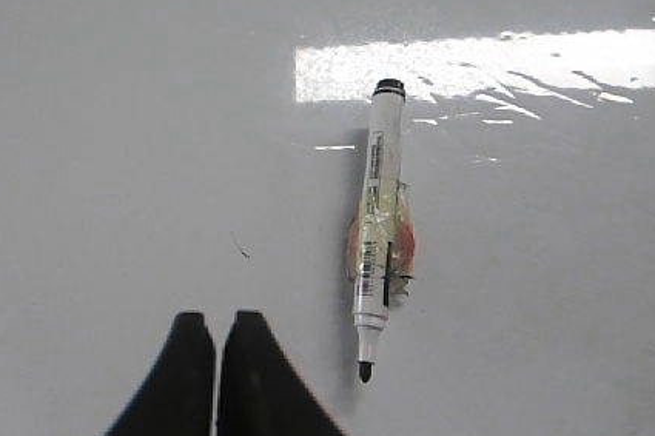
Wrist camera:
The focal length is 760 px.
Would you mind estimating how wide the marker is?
0.6in
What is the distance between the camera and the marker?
13.3in
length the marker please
5.3in
